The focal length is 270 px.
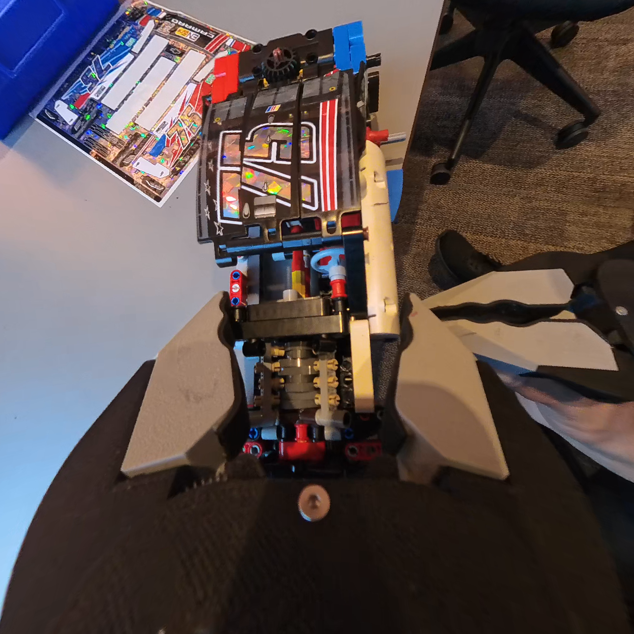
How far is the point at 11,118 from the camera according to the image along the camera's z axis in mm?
254

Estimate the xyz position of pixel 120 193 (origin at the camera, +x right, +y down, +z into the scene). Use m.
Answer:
(-0.163, -0.102, 0.220)

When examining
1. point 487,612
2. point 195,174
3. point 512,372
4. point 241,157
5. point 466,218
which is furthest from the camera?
point 466,218

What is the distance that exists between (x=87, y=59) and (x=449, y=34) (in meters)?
1.27

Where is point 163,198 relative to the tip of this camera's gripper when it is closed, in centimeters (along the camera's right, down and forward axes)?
(-12.1, -7.9, 5.8)

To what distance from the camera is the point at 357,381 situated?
0.370ft

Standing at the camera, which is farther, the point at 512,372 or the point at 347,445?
the point at 512,372

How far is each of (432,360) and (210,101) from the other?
177mm

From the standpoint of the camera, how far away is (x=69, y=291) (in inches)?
8.22

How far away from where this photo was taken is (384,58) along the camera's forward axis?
0.20 meters

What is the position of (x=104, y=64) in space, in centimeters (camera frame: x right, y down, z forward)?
(-20.4, -24.3, 25.5)

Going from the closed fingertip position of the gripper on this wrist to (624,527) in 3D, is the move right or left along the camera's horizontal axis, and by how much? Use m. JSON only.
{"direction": "right", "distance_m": 0.261}

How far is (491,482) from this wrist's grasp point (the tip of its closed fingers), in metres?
0.11

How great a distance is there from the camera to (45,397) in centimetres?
19.3

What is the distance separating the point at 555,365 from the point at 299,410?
0.13 meters

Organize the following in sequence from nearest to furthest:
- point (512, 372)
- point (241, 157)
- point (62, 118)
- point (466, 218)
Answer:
point (241, 157), point (512, 372), point (62, 118), point (466, 218)

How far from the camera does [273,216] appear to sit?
4.36 inches

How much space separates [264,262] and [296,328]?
0.178 feet

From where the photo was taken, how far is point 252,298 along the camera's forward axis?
5.89 inches

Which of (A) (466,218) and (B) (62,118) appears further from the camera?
(A) (466,218)

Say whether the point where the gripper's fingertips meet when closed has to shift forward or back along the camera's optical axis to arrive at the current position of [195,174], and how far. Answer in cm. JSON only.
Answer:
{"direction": "forward", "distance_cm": 5.7}

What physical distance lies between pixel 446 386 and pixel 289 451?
0.08m

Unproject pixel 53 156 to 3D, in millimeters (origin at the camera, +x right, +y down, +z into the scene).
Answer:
(-241, -147, 243)

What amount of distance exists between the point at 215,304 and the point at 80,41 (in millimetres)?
355

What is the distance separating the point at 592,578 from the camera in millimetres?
44

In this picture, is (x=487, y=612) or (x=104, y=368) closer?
(x=487, y=612)

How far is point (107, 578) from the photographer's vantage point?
0.04m
